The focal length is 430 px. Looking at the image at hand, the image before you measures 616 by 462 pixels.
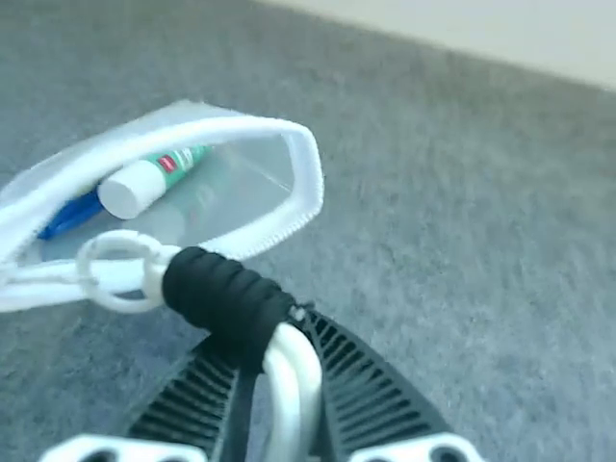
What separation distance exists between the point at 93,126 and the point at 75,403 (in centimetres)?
18.9

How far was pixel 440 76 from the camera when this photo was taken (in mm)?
375

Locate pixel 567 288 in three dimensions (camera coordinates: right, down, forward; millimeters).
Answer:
(145, 34, 257)

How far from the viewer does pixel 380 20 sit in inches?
16.24

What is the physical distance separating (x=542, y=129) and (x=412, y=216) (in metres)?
0.148

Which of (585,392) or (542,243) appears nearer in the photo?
(585,392)

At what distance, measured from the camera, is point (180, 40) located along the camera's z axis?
0.374 m

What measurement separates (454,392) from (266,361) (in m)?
0.148

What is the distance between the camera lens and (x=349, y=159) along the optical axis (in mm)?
306

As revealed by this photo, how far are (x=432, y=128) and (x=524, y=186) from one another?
79mm

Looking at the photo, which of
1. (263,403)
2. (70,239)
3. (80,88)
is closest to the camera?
(263,403)

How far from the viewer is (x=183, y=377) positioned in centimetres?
9.1

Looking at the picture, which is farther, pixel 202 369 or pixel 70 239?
pixel 70 239

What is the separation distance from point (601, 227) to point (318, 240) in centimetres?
18.7

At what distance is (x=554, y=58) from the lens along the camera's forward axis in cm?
40.2

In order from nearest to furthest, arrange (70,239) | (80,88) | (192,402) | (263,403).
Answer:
(192,402) < (263,403) < (70,239) < (80,88)

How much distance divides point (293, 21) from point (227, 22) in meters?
0.060

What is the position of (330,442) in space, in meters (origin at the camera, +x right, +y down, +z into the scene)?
(0.002, 0.040, 0.082)

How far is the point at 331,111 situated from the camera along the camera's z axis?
33.5 centimetres

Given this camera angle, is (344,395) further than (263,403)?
No

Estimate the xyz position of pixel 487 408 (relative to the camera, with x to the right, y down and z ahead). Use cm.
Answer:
(8.2, 8.7, 21.3)

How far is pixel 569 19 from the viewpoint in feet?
1.240

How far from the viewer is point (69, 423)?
196mm
